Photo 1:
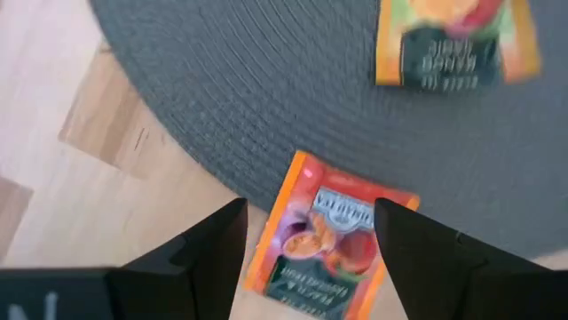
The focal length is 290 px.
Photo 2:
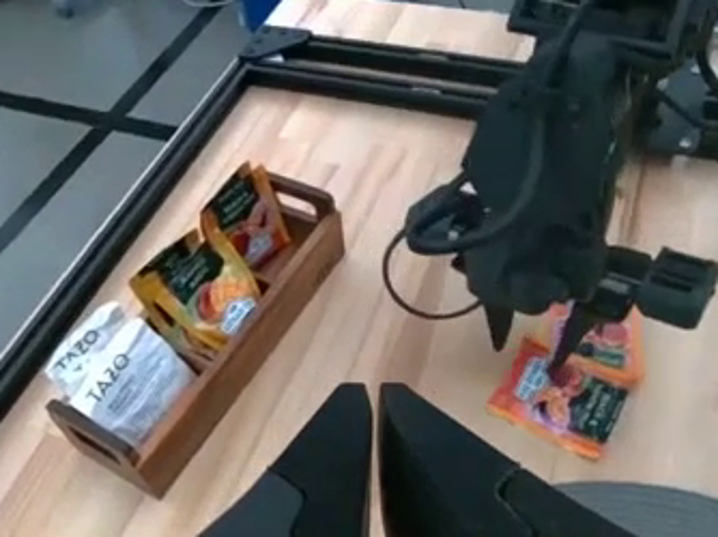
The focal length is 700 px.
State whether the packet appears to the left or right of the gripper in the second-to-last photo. Right
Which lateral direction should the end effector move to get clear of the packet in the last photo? Right
